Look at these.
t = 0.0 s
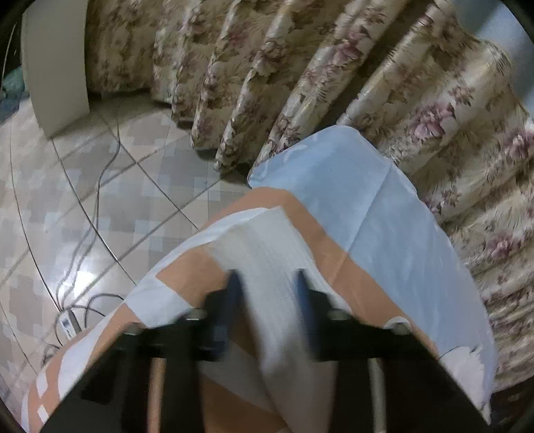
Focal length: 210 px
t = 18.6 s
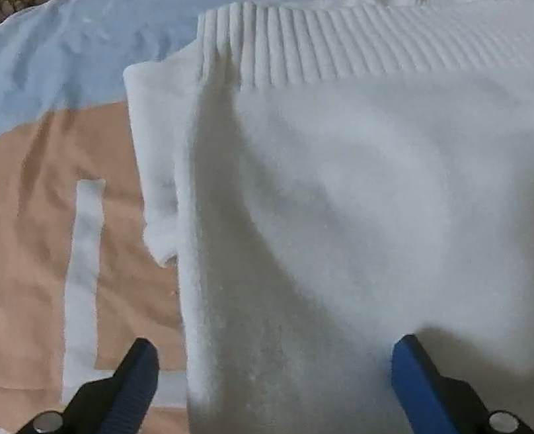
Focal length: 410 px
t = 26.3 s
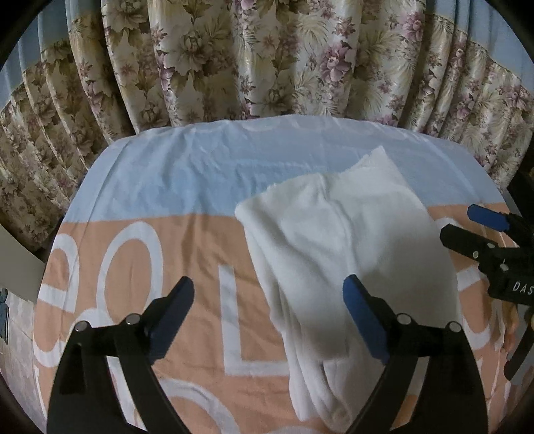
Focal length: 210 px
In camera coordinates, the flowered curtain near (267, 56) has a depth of 42.1 cm.
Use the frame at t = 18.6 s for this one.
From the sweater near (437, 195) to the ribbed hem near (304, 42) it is 11.5 cm.
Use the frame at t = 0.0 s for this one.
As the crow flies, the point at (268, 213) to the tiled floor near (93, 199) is 80.1 cm.
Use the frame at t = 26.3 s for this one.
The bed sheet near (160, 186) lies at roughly 26.7 cm from the camera.
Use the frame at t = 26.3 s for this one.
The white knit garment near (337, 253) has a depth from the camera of 16.0 cm.
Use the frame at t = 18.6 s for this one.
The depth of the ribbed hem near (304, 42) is 20.1 cm.
